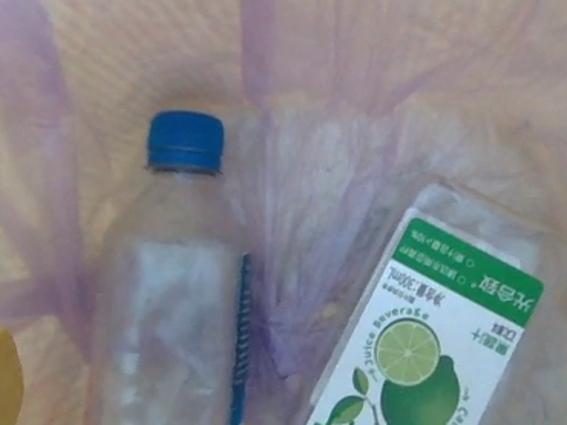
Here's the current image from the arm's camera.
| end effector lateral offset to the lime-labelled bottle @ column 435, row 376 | 4.8 centimeters right |
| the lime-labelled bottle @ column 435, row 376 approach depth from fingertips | 8.4 centimeters |
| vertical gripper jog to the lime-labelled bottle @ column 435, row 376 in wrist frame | 9.8 centimeters down |
